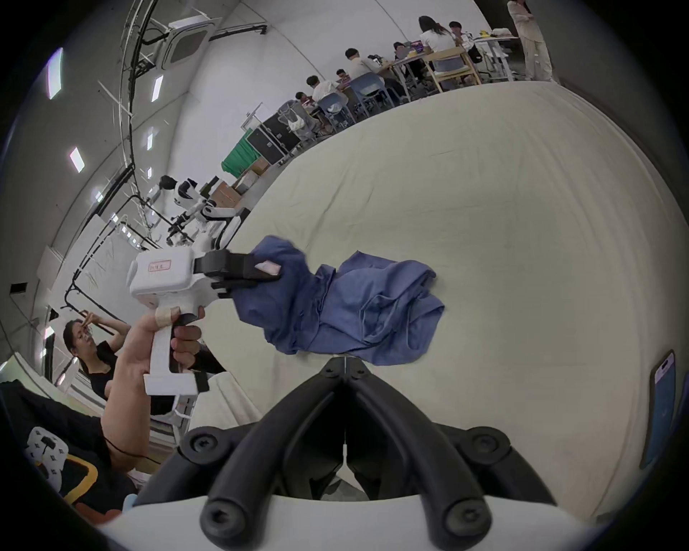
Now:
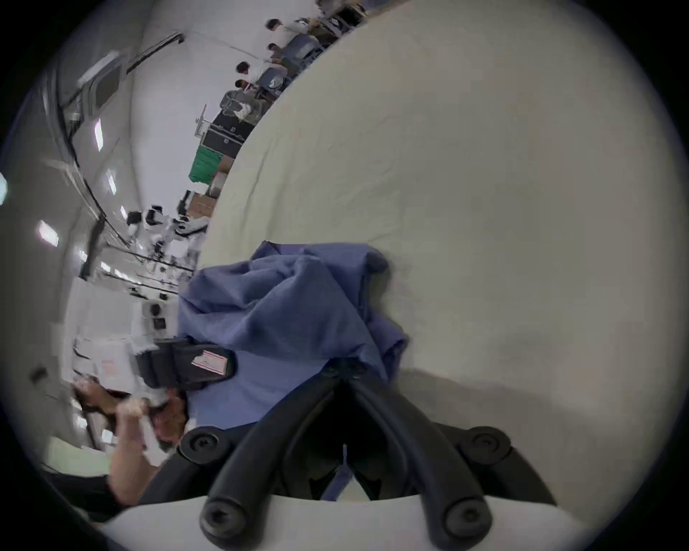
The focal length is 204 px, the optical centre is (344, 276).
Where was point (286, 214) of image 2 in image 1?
[370, 237]
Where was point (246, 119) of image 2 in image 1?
[296, 132]
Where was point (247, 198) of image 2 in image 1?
[319, 211]
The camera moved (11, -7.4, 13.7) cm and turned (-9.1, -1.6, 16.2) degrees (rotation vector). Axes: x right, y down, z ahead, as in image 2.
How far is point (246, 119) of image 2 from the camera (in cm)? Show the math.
Match in image 1: (296, 132)
Lens distortion: too large to triangulate
Estimated depth ≈ 256.5 cm
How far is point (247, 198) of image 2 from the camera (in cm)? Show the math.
Match in image 1: (319, 211)
Lens distortion: too large to triangulate
Estimated depth ≈ 44.2 cm
